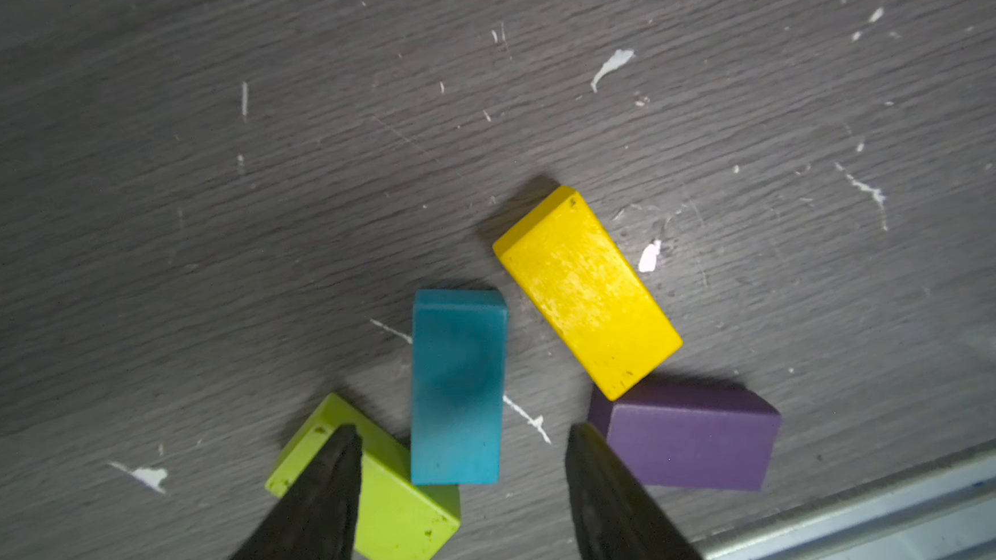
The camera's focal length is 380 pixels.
### tool tip to the lime green block at pixel (x=410, y=518), in tool frame
Round it.
2 centimeters left, then 5 centimeters down, then 1 centimeter forward

### Quick check: the yellow block at pixel (x=559, y=253) or the blue block at pixel (x=460, y=320), which is closer to the claw?
the blue block

### What is the lateral distance, with direction, from the gripper tips to the purple block at pixel (x=693, y=437)? Round it.
8 centimeters right

### Along the approach direction, how far must the gripper still advance to reach the purple block at pixel (x=693, y=437)? Round it.
2 centimeters

